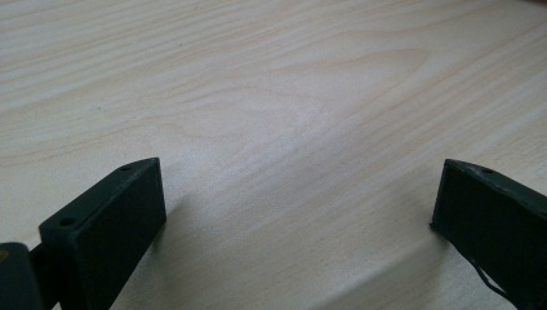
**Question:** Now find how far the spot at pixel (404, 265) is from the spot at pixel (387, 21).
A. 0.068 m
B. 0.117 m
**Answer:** B.

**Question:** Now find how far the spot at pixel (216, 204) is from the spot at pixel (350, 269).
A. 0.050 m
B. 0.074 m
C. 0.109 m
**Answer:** A.

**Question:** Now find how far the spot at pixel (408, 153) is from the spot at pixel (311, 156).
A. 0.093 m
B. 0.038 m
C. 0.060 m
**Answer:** B.

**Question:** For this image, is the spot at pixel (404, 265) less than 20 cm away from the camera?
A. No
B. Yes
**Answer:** B.

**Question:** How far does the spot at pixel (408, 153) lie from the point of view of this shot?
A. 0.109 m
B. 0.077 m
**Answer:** A.

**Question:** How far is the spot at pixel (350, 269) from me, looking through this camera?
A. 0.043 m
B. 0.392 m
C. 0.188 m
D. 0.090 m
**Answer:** D.

